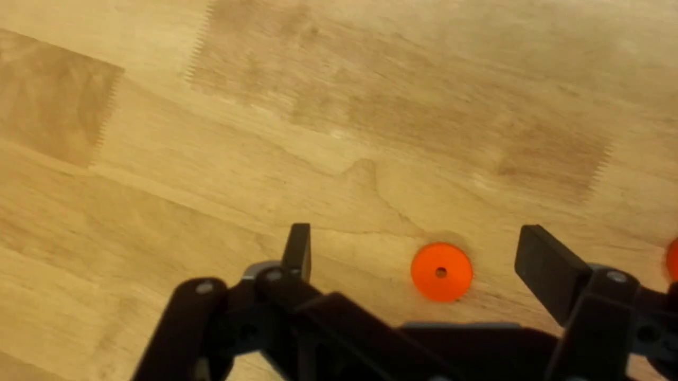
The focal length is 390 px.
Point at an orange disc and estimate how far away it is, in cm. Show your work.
Position in the image: (441, 270)
Edges: (415, 255), (467, 289)
Span in the image = sqrt((467 - 415)^2 + (289 - 255)^2) = 62 px
True span: about 3.7 cm
Distance from the camera = focal length * true span / span in the image = 390 * 3.7 / 62 = 23.3 cm
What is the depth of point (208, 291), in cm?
10.5
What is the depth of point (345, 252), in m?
0.256
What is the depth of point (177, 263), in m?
0.272
